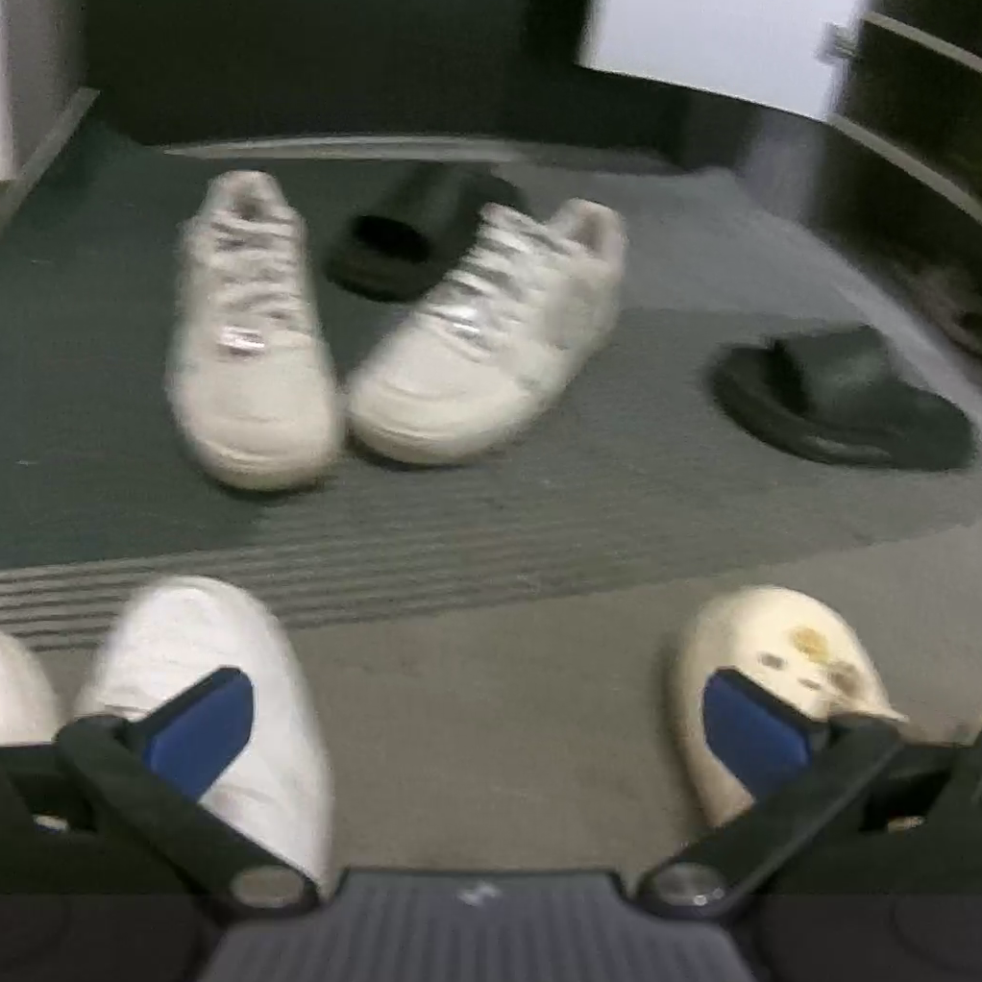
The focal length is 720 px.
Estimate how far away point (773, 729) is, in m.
0.104
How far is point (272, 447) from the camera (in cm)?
39.6
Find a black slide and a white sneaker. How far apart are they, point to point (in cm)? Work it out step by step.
Black slide: at (817, 394), depth: about 51.3 cm
White sneaker: at (491, 347), depth: about 45.3 cm
Difference in the image plane: about 25.6 cm
Depth difference = 51.3 - 45.3 = 6.0 cm
Distance = sqrt(difference in the image plane^2 + depth difference^2) = sqrt(25.6^2 + 6.0^2) = 26.3 cm
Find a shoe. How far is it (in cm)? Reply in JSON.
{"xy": [251, 373], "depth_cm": 40.7}
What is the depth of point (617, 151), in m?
0.987
